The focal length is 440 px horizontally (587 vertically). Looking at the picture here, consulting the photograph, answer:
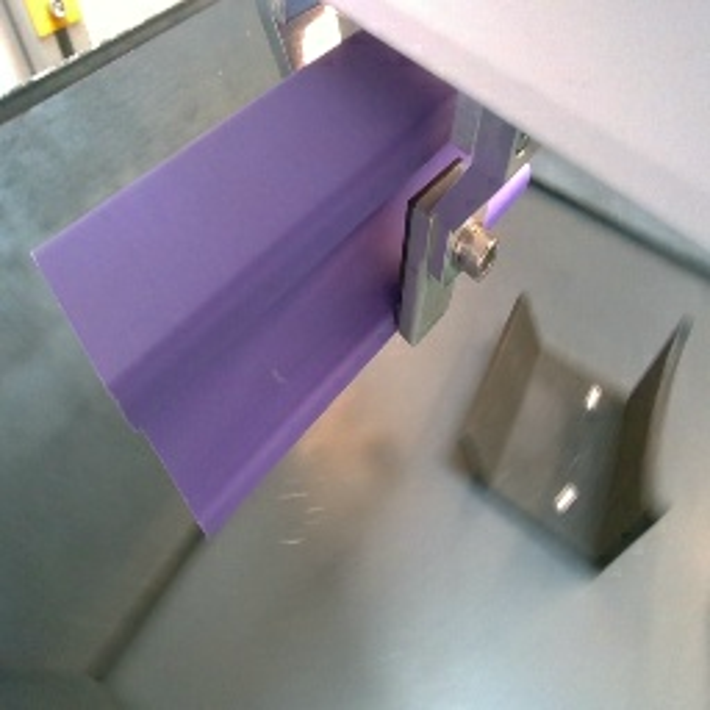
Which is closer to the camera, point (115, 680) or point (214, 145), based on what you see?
point (214, 145)

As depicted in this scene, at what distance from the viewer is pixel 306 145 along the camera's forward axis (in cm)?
10.7

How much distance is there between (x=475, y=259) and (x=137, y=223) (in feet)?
0.287

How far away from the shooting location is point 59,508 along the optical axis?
23.0cm

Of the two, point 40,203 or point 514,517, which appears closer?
point 40,203

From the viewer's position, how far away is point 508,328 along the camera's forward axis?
0.325 m

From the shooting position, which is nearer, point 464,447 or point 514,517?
point 514,517

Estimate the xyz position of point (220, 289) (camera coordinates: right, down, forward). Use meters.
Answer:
(-0.026, -0.010, 0.089)

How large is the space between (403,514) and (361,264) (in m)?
0.195

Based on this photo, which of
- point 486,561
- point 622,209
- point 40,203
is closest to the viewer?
point 40,203

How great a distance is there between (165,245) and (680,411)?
0.397 m

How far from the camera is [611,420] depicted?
1.071 ft

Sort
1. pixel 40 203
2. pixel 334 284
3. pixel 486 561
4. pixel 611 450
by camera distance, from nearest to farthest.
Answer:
1. pixel 334 284
2. pixel 40 203
3. pixel 486 561
4. pixel 611 450

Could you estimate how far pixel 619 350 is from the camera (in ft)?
1.214

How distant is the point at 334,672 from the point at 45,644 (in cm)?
15.2

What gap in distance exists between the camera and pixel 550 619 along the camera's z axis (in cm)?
26.4

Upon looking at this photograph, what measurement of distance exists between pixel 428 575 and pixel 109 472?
0.647 ft

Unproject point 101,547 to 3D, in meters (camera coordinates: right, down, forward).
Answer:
(-0.137, 0.080, 0.241)

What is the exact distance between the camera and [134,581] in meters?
0.250

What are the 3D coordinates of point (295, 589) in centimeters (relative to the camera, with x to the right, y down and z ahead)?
(-3.2, 10.7, 26.8)

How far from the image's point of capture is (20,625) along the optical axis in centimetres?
21.7

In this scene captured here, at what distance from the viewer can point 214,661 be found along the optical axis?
0.809 feet

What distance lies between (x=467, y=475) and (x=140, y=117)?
0.284m
